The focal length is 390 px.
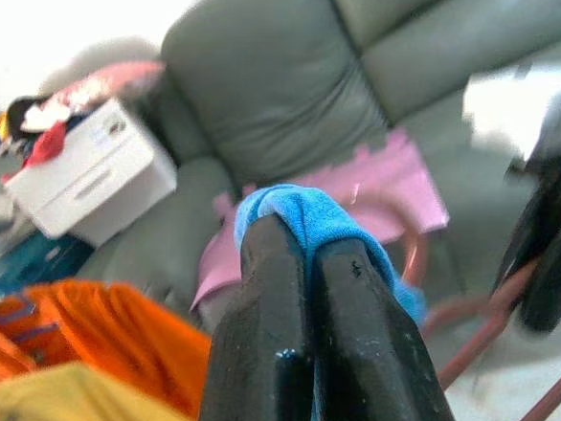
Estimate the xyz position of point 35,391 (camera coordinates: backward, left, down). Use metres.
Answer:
(-0.470, 0.305, 0.226)

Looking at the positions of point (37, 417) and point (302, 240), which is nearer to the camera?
point (302, 240)

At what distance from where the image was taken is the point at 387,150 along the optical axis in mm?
939

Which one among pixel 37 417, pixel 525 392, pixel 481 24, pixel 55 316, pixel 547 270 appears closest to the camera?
pixel 547 270

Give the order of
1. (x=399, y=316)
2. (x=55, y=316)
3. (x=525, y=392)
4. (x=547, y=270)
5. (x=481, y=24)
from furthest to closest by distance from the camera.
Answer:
(x=481, y=24)
(x=525, y=392)
(x=55, y=316)
(x=547, y=270)
(x=399, y=316)

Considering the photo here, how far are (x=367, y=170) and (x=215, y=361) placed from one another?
2.895 feet

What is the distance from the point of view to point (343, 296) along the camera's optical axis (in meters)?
0.07

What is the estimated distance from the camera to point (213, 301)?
2.707 ft

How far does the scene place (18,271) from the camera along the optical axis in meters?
0.96

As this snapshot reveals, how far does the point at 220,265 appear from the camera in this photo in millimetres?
863

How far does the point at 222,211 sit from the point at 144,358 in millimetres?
541

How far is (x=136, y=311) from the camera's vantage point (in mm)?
591

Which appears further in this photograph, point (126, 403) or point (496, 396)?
point (496, 396)

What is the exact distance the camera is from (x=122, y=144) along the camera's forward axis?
0.97m

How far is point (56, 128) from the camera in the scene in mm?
953

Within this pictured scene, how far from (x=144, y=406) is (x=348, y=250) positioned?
0.58m

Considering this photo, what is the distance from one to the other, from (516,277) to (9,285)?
3.589ft

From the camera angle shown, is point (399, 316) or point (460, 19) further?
point (460, 19)

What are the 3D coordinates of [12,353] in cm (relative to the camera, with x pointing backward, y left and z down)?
(-54.1, 38.4, 20.5)

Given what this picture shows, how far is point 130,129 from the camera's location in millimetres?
976

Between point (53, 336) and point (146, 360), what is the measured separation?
0.14 meters

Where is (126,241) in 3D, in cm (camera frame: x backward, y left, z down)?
(-95.5, 38.3, 7.8)

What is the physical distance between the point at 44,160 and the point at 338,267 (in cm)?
106.5
